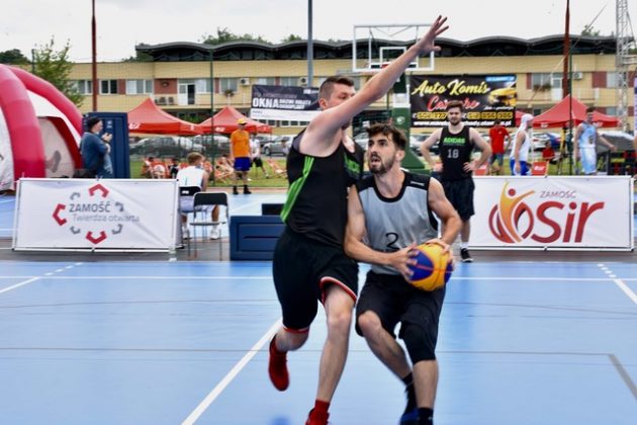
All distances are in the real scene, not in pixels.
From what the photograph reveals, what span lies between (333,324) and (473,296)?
5676mm

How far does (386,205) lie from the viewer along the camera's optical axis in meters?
6.06

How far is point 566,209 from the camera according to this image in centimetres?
1476

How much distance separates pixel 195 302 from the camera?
10922 mm

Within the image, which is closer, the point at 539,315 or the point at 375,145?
the point at 375,145

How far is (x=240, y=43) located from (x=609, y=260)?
6295cm

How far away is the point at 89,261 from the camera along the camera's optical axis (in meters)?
14.5

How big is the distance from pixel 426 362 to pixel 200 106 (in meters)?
70.7

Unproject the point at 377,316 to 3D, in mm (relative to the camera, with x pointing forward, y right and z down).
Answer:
(5848, 337, 590)

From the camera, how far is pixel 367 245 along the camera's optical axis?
618 centimetres

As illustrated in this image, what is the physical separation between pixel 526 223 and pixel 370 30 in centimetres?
1041

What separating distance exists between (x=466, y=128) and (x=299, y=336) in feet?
24.8

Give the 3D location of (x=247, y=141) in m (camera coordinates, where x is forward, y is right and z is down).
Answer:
(26.00, -1.81, -1.81)

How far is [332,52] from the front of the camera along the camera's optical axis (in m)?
73.7

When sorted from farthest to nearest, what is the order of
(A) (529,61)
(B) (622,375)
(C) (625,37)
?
1. (A) (529,61)
2. (C) (625,37)
3. (B) (622,375)

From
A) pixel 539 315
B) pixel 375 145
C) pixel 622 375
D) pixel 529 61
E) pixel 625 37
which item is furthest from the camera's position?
pixel 529 61

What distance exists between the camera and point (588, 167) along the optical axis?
2234 centimetres

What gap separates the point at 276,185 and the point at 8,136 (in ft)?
28.6

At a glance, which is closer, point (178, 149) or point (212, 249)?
point (212, 249)

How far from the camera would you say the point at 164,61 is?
256 feet

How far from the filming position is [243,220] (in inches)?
554

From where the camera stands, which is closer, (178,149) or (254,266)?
(254,266)

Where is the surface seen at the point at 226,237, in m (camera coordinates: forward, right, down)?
(17.44, -1.55, 0.42)
